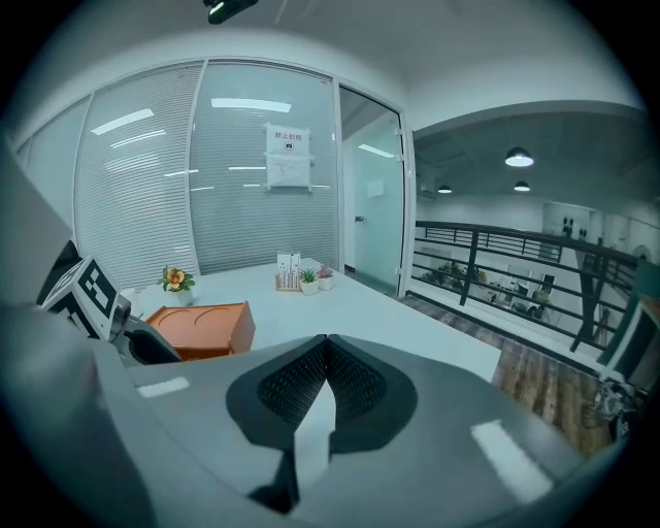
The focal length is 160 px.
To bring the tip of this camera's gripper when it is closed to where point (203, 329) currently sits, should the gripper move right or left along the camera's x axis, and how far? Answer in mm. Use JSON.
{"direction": "left", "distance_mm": 227}

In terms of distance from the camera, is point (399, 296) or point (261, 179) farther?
point (399, 296)

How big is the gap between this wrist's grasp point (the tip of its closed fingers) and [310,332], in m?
0.250

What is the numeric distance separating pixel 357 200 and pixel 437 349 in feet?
7.533

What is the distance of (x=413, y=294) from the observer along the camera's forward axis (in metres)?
1.803

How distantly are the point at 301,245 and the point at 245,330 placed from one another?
931 mm

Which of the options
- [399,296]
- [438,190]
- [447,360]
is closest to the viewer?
[447,360]

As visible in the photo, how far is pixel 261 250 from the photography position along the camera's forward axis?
104.3 centimetres

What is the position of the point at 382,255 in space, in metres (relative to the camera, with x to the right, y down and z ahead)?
(0.720, -0.076, 2.029)

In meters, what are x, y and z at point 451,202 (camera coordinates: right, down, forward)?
(4.292, -2.040, 4.449)

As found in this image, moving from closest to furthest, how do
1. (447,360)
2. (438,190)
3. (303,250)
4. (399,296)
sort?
(447,360) < (303,250) < (399,296) < (438,190)

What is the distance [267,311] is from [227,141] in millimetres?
1100

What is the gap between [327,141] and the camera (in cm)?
105.5

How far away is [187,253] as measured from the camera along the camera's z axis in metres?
0.805

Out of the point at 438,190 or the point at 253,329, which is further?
the point at 438,190

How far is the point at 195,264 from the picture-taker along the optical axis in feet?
2.718

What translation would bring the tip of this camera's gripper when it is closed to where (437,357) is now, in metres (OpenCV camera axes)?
(0.208, 0.125, 0.119)

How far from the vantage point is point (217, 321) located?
0.261 meters

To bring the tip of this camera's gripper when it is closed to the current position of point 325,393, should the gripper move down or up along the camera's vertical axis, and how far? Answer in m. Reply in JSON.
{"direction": "down", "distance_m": 0.144}

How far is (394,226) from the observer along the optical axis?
179.1 cm

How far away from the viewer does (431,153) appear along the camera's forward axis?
11.159 feet

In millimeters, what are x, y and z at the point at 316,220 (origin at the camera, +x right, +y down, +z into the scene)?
(-95, -313, 1173)

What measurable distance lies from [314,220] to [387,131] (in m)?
1.573

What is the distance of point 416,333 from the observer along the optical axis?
297mm

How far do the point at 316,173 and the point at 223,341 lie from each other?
1.180m

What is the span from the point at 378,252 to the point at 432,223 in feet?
2.538

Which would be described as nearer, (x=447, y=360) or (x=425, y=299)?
(x=447, y=360)
